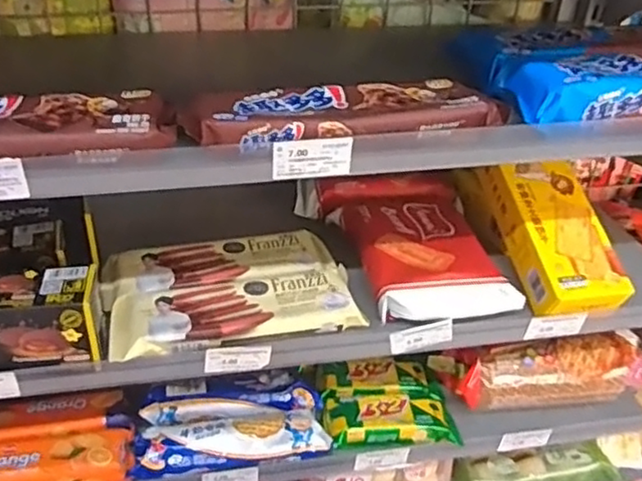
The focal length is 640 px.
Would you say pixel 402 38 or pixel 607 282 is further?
pixel 402 38

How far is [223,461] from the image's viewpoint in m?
0.58

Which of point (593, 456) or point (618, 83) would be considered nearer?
point (618, 83)

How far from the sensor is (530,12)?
2.456ft

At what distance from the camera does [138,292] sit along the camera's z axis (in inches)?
21.36

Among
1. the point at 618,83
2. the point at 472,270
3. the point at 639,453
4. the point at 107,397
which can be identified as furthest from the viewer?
the point at 639,453

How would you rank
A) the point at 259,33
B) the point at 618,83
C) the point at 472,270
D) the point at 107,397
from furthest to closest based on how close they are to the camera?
the point at 259,33
the point at 107,397
the point at 472,270
the point at 618,83

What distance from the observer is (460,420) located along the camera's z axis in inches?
26.55

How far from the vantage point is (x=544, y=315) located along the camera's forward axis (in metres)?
0.57

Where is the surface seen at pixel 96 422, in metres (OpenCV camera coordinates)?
(-0.217, 0.176, 0.602)

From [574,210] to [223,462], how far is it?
1.289ft

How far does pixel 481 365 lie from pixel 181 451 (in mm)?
303

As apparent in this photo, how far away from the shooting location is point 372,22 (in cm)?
71.1

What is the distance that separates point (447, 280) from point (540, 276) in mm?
87

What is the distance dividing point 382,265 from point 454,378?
8.63 inches

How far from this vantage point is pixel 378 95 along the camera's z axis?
1.525ft

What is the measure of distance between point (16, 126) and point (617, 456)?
742 mm

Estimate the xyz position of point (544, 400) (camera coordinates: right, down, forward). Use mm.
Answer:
(223, 161, 662)

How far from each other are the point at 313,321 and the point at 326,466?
17.0cm

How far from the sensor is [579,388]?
2.161 ft

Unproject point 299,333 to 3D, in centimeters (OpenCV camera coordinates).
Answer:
(-1.9, 7.7, 52.6)

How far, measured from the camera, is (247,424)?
0.60 metres
